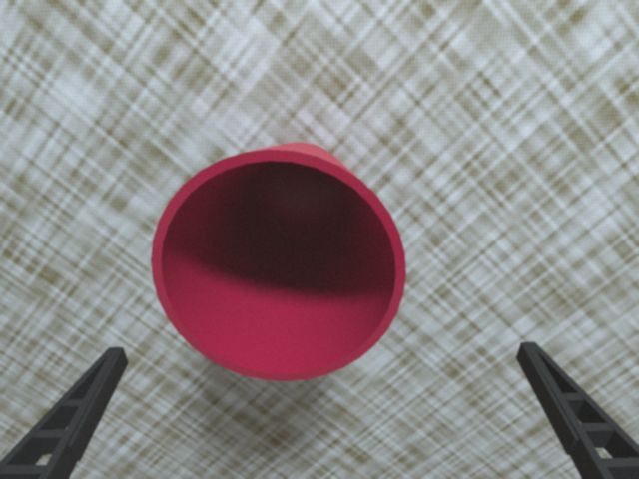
Q: How far away is the cup from the hand's fingertips? Answer in centimeters. Reply in plain English.
A: The gap is 9 cm.
Q: How far away is the spot at 22,210 from the hand's fingertips? Answer in centimeters. Reply in plain English.
A: The gap is 20 cm.
Q: How far away is the spot at 288,77 from the hand's fingertips? Answer in centimeters. Reply in plain English.
A: The gap is 14 cm.
Q: How far away is the spot at 224,414 from the hand's fingertips? Answer in centimeters. Reply in plain English.
A: The gap is 19 cm.
